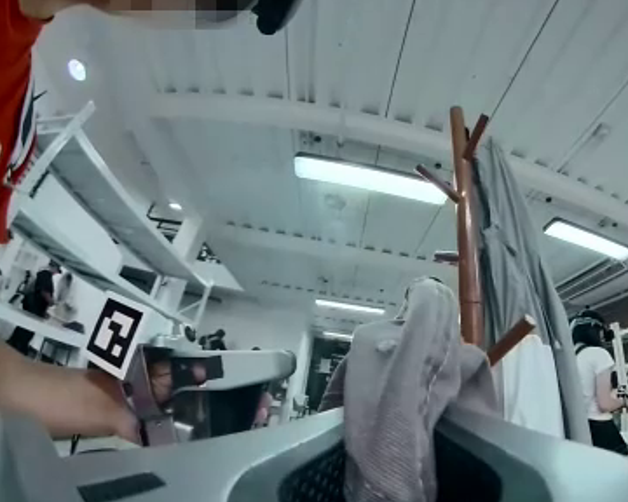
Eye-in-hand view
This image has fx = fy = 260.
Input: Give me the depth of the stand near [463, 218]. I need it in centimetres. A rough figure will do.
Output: 37 cm, roughly.
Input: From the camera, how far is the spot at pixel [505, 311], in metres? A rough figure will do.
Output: I'd estimate 0.29 m.
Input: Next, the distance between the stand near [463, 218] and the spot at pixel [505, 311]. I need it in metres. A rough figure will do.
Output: Estimated: 0.16 m.
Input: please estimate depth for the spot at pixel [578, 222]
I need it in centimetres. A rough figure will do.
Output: 187 cm, roughly.
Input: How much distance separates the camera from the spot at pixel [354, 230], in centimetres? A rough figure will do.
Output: The spot at pixel [354, 230] sits about 326 cm away.
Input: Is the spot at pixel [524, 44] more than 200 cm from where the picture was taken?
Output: no
